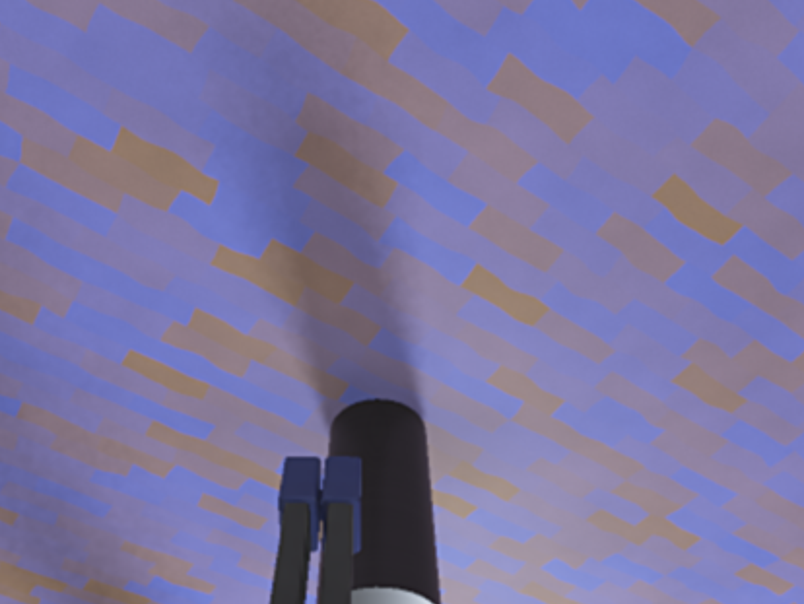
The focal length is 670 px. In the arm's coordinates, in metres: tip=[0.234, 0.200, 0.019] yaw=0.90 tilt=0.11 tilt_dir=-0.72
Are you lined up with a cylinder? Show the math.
Cylinder: pixel (391, 519)
Spot straight below the gripper: (340, 281)
Gap right in the image ≈ 0.019 m
Gap up in the image ≈ -0.058 m
Image right, in the arm's axes = (cos(yaw), sin(yaw)) = (cos(0.90), sin(0.90)) = (0.622, 0.783)
Image up, in the arm's axes = (-sin(yaw), cos(yaw)) = (-0.783, 0.622)
Move = gap right × image right + gap up × image up = 0.019 × (0.622, 0.783) + (-0.058) × (-0.783, 0.622) = (0.057, -0.021) m
Goal = tip + move = (0.234, 0.200) + (0.057, -0.021) = (0.291, 0.179) m
Length of the move = √(0.057² + (-0.021)²) = 0.061 m
Lined up (within 0.02 m)? 0.061 ≥ 0.02, so no
